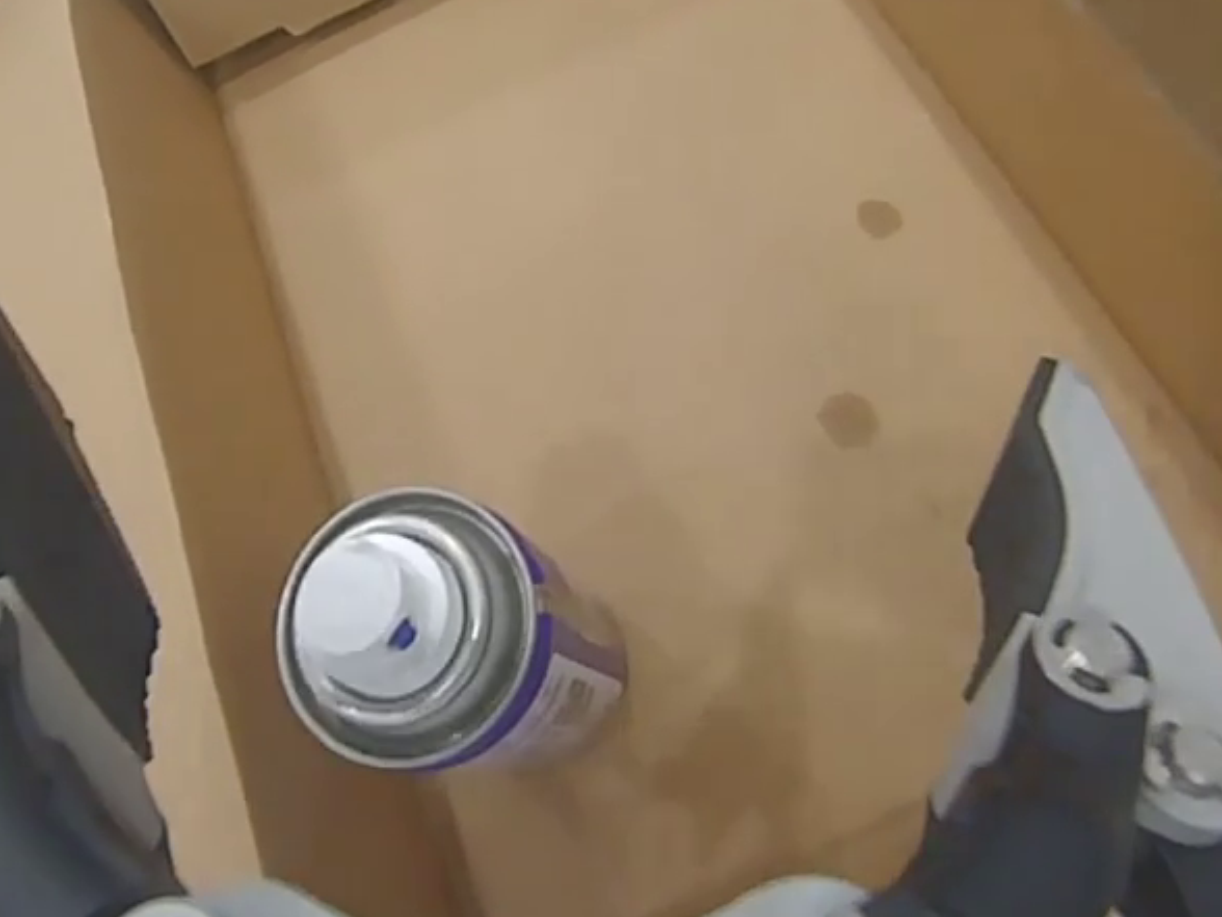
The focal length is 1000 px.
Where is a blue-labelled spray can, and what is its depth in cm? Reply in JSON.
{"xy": [443, 660], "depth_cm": 14.2}
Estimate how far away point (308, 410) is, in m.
0.28
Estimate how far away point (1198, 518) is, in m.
0.22
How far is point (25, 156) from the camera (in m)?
0.27
